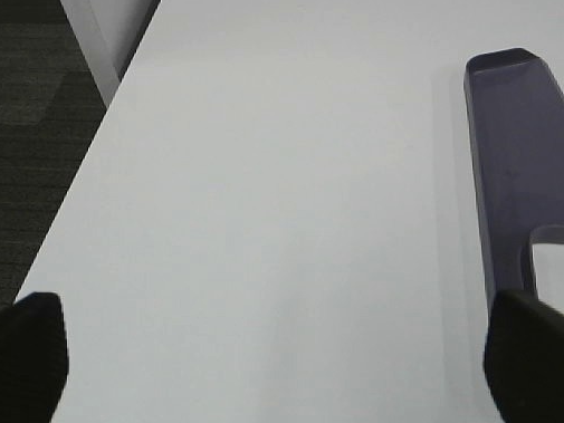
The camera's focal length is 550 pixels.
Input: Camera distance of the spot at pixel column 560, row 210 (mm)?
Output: About 425 mm from the camera.
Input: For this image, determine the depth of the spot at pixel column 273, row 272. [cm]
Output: About 41.2 cm.
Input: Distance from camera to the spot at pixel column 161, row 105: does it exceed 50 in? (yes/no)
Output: No.
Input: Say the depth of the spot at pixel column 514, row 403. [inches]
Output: The depth is 4.4 in.
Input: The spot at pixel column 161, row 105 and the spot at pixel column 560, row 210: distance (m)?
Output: It comes to 0.355 m.
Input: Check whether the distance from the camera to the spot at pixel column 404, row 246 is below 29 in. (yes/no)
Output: Yes.
